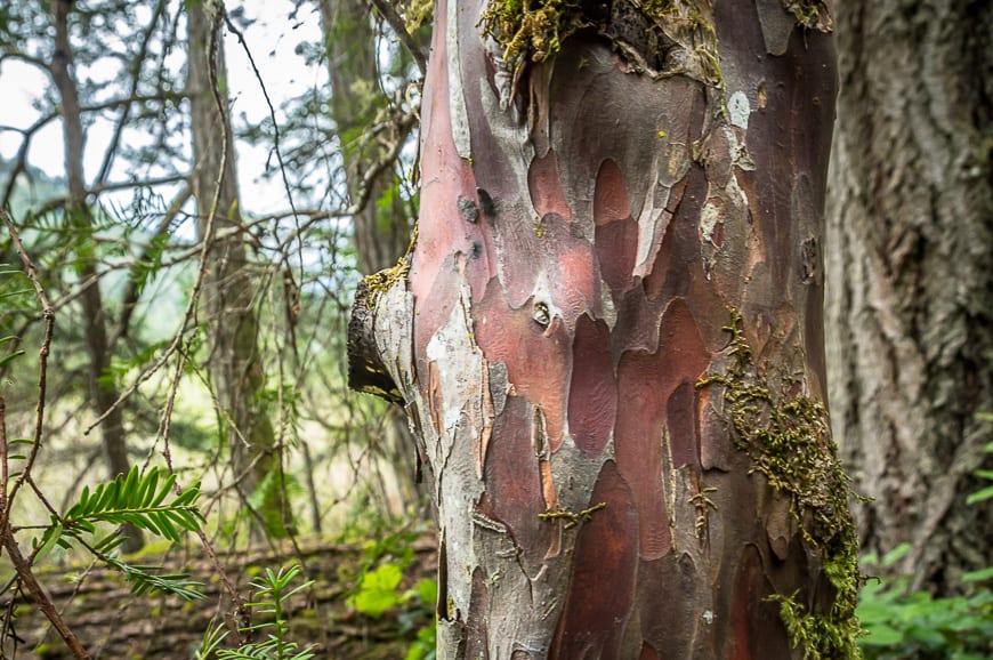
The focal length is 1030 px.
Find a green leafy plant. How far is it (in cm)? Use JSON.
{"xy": [136, 513], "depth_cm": 65.0}
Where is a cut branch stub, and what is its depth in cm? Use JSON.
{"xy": [366, 343], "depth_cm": 81.3}
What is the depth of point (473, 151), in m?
0.76
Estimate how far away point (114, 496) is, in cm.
64.1
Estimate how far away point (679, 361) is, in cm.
71.9
